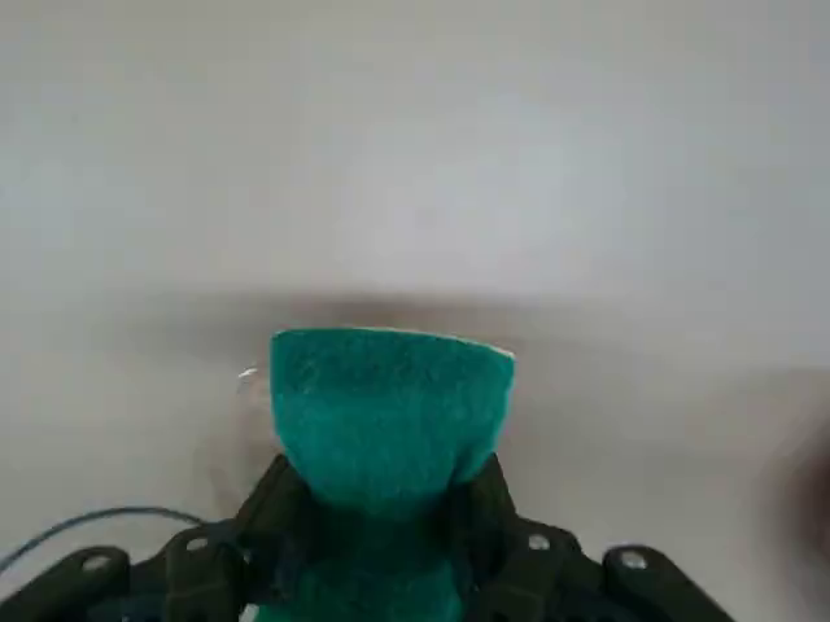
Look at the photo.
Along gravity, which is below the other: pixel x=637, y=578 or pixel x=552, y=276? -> Pixel x=552, y=276
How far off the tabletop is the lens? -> Approximately 8.1 inches
